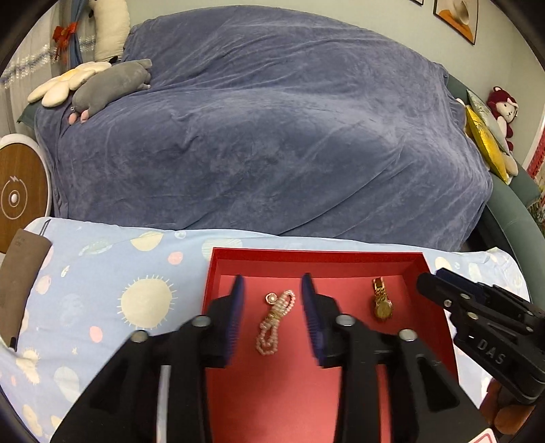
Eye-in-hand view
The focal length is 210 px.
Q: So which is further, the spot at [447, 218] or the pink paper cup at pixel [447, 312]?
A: Not found.
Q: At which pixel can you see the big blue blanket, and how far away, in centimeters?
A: [272, 119], 56 cm
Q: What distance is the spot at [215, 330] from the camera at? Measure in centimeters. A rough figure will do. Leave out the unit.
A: 8
